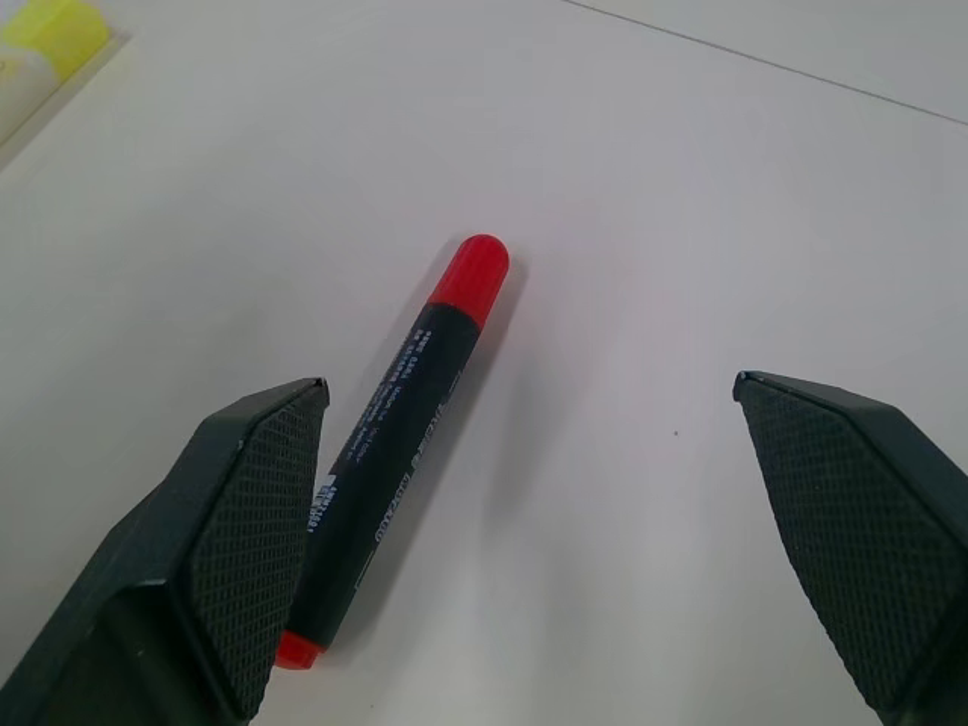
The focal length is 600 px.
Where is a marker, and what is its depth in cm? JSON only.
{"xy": [401, 437], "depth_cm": 15.1}
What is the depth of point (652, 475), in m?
0.155
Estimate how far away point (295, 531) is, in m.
0.084
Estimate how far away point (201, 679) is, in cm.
6.0
